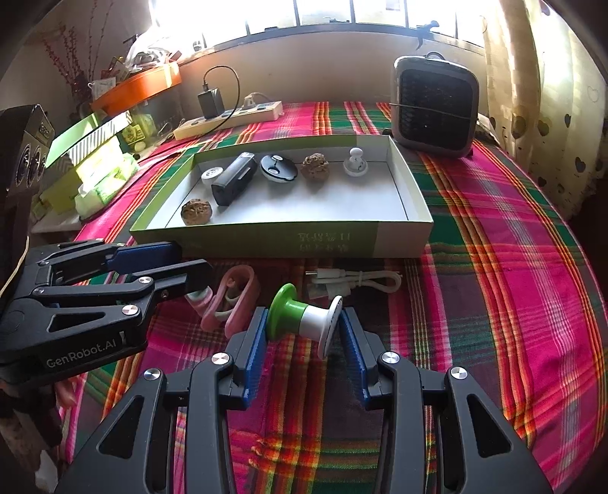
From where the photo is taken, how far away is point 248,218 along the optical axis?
0.676 ft

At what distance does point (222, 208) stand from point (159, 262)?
0.308 ft

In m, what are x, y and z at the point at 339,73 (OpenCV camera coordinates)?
(0.095, -0.458, 0.457)

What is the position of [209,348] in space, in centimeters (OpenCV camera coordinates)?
(-5.8, 5.9, 13.2)

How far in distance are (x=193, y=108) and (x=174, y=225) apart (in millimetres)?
572

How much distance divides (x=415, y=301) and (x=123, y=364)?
0.216 meters

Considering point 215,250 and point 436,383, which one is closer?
point 436,383

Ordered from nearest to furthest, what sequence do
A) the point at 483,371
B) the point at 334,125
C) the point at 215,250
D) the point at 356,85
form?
the point at 483,371 < the point at 215,250 < the point at 334,125 < the point at 356,85

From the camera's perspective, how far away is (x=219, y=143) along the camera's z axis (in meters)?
0.359

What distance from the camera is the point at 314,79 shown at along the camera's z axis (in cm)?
48.0

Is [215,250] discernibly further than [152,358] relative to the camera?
Yes

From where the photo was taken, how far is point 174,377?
0.069 metres

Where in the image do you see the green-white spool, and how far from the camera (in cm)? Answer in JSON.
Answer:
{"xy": [304, 317], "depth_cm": 10.7}

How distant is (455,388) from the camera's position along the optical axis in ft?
0.183

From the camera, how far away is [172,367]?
0.407 ft

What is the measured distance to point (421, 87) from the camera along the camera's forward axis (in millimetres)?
199

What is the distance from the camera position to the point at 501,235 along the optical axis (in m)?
0.159

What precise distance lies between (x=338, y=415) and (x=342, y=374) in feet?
0.076
